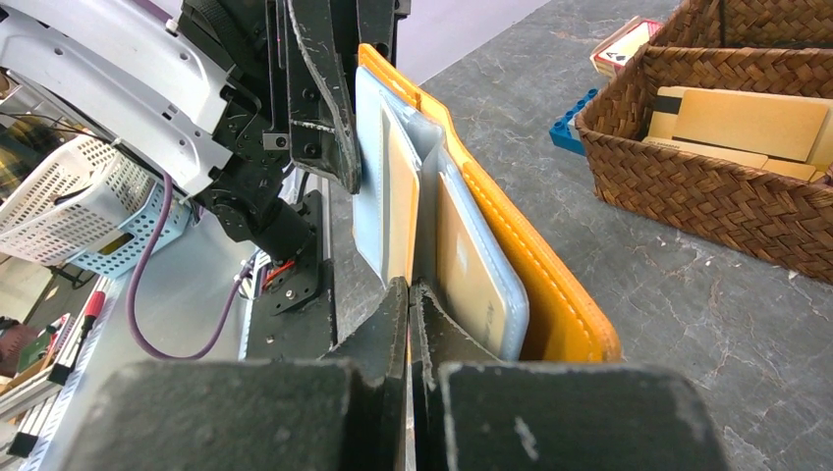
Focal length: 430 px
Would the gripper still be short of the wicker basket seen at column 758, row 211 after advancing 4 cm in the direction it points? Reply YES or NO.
YES
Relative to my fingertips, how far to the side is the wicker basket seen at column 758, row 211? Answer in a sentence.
Relative to the jaws, the side-to-side position of the wicker basket seen at column 758, row 211 is 194 mm to the right.
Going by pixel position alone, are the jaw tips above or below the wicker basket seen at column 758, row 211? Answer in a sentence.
The jaw tips appear below the wicker basket seen at column 758, row 211 in the photo.
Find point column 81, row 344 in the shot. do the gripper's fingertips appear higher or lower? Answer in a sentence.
The gripper's fingertips are higher in the shot.
